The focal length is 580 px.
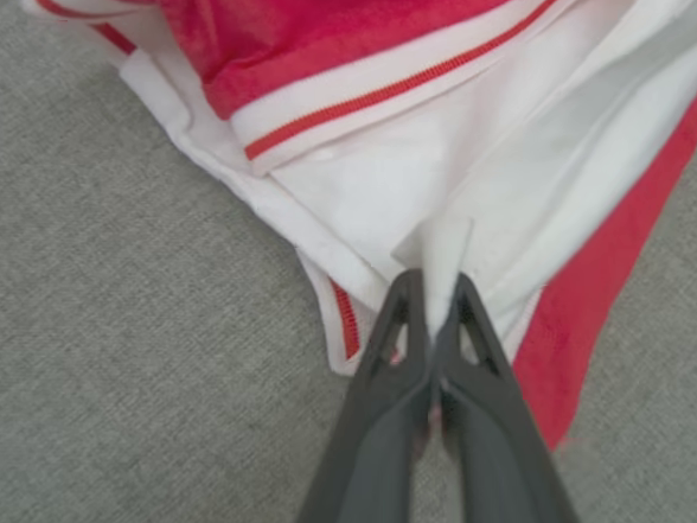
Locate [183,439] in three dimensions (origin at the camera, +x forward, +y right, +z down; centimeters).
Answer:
(14.5, -3.8, 4.2)

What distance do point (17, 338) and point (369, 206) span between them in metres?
0.090

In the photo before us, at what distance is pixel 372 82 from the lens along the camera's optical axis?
0.509 ft

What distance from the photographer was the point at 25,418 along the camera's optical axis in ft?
0.484

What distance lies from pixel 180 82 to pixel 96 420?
87 mm

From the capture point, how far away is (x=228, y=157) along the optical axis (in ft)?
0.518

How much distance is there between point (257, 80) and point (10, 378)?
0.093 meters

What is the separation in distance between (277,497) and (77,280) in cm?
7.3

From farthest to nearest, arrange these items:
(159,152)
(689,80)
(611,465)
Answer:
(159,152)
(611,465)
(689,80)

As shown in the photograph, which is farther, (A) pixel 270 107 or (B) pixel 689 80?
(A) pixel 270 107

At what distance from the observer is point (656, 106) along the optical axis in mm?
123

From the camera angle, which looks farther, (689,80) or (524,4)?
(524,4)

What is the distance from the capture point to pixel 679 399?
0.488ft

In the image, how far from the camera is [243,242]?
0.158 m

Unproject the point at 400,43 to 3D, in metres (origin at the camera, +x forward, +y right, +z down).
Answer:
(0.157, 0.014, -0.060)

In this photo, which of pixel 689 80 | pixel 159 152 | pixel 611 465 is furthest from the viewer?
pixel 159 152

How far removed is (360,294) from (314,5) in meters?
0.077

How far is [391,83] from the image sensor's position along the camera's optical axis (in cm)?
15.5

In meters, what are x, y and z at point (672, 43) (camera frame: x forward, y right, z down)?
(0.117, 0.071, -0.048)

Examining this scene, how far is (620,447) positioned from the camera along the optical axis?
0.145m

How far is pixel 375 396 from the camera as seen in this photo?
7.8cm

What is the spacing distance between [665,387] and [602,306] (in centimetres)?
2.9

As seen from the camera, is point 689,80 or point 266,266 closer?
point 689,80
